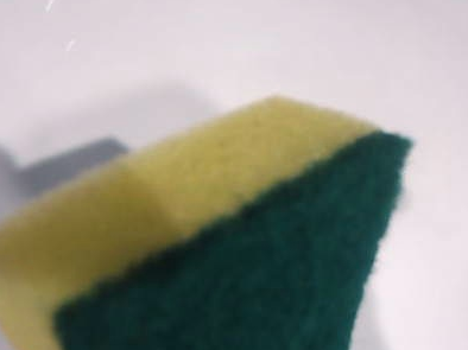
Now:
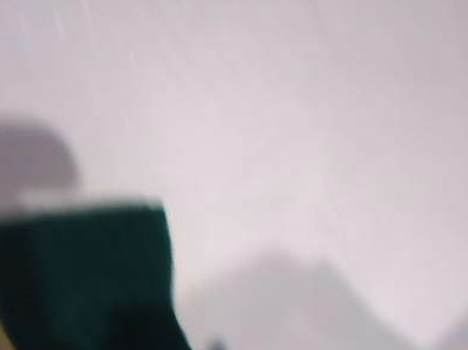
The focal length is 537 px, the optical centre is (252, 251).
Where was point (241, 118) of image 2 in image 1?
out of view
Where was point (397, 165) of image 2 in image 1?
[335, 65]
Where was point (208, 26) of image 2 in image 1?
out of view
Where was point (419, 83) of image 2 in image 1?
out of view
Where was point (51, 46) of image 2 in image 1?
out of view
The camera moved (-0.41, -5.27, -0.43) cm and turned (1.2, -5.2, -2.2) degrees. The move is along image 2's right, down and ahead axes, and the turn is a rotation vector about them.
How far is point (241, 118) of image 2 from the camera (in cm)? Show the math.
Match in image 1: out of view, so can't triangulate
Depth ≈ 28.1 cm
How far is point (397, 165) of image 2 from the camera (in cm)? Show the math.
Match in image 1: (335, 65)
Lens distortion: small
Without the rotation = (335, 65) rotated by (-1.2, 5.2, 2.2) degrees = (392, 78)
Parallax in y = 78 − 165 = -87 px
Pixels from centre = 78 − 251 = -173 px
Depth = (focal length × move down − pixels from centre × move ahead) / parallax = (537 × (-5.27) − (-173) × (-0.43)) / (-87) = (-2829.99 − 74.39) / (-87) = -2904.38 / (-87) = 33.4 cm
